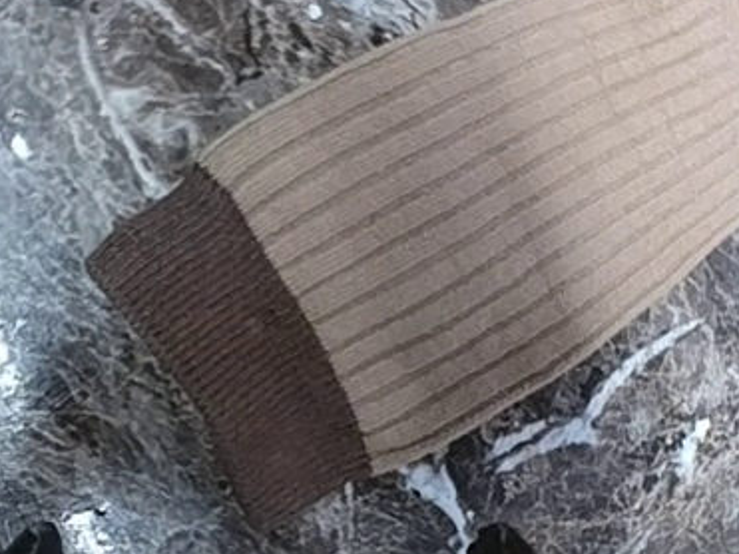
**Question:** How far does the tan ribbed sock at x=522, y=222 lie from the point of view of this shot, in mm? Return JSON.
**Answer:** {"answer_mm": 151}

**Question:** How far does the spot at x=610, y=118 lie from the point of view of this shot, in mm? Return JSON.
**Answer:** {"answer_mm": 153}

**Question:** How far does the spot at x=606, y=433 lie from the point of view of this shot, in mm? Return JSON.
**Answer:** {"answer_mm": 166}

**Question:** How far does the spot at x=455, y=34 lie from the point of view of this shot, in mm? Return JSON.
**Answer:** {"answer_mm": 141}

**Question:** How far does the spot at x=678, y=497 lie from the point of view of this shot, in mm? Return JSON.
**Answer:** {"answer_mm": 179}

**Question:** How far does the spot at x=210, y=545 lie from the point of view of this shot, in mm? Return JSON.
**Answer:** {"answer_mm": 135}

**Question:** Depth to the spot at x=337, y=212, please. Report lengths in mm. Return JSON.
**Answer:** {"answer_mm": 136}

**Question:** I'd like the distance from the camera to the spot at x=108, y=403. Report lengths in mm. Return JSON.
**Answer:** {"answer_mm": 126}

